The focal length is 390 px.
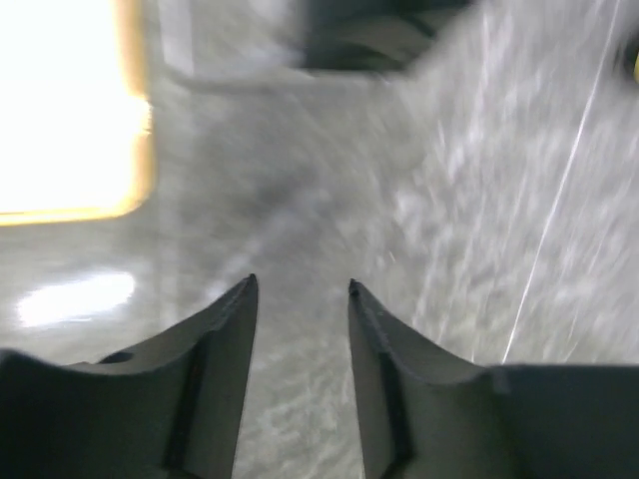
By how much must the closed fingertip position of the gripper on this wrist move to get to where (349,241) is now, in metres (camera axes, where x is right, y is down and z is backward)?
(0.027, -0.018, -0.110)

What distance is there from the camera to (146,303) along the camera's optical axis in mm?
223

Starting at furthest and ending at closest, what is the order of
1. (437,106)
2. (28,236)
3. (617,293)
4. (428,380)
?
(617,293) > (437,106) > (28,236) > (428,380)

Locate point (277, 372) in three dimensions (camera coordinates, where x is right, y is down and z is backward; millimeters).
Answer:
(-28, 89, -264)

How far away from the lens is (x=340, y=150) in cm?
24.1

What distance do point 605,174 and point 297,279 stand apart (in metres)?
0.28

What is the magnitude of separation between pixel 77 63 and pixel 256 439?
0.821ft

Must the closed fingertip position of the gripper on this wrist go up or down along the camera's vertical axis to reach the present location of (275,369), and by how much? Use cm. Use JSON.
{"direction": "down", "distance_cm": 6.8}

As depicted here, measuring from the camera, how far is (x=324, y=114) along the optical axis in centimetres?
23.2

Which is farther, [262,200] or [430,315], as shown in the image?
[430,315]

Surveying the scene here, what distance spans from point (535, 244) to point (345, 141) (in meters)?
0.19

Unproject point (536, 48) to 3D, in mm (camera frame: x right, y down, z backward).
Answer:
(155, -138, -274)

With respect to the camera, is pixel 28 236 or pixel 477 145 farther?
pixel 477 145

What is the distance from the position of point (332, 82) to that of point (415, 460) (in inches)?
8.31

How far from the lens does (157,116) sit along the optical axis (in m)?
0.20

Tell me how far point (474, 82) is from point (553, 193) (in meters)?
0.12

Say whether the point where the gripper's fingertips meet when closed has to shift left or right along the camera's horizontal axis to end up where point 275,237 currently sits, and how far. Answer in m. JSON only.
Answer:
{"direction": "left", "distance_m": 0.020}

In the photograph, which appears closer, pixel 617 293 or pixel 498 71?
pixel 498 71

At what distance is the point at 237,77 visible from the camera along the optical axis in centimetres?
21.0

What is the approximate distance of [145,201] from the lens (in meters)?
0.21

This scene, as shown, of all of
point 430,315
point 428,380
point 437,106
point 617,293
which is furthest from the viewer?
point 617,293

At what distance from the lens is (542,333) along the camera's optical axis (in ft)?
1.16

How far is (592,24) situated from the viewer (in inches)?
11.29

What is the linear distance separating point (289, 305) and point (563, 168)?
9.68 inches

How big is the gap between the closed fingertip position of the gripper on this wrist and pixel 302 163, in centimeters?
10.7

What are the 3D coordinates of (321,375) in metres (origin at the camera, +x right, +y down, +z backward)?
(0.003, 0.095, -0.278)

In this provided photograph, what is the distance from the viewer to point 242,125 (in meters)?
0.22
